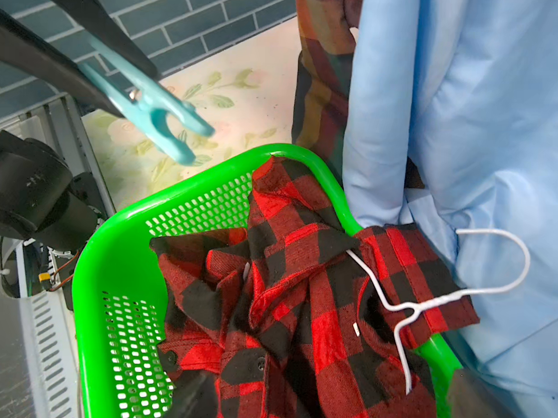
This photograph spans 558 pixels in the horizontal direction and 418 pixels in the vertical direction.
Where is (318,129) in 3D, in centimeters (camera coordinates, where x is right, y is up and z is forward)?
(5.4, 9.5, 38.8)

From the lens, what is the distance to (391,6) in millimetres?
122

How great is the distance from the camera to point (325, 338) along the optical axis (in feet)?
0.852

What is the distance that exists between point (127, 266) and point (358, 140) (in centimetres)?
27.9

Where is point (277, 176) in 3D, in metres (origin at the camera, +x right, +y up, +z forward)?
(0.002, 0.033, 0.335)

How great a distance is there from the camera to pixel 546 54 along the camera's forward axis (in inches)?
6.04

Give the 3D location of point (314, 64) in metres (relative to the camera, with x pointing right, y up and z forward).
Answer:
(0.045, 0.162, 0.363)

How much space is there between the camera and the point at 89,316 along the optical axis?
0.298m

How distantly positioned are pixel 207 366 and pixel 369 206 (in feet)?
0.635

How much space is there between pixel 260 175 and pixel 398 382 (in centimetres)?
22.4

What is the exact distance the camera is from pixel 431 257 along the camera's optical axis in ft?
0.839

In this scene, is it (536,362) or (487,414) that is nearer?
(487,414)

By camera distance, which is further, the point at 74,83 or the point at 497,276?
the point at 497,276

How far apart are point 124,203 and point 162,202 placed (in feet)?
0.534

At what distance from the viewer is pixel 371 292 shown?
0.812ft

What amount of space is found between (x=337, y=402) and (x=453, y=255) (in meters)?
0.168

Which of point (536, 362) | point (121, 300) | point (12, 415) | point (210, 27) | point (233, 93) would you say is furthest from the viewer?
point (210, 27)

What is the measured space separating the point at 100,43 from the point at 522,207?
30.1 centimetres

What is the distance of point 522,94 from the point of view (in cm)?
17.2

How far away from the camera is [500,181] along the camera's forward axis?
0.238 metres

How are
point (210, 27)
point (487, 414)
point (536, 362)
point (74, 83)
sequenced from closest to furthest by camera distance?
point (487, 414) → point (74, 83) → point (536, 362) → point (210, 27)

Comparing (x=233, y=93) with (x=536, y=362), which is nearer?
(x=536, y=362)

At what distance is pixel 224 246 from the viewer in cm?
35.5
